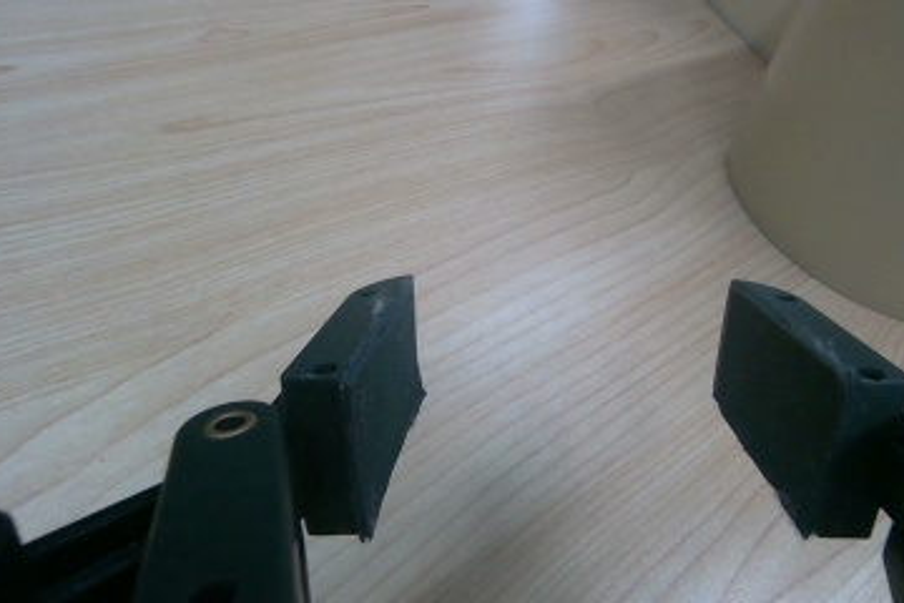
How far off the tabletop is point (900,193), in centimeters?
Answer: 4.2 centimetres.
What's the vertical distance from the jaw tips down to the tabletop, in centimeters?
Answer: 4.4 centimetres.
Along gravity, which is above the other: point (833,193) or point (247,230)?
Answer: Point (833,193).
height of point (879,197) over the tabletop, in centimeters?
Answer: 3.7 centimetres.
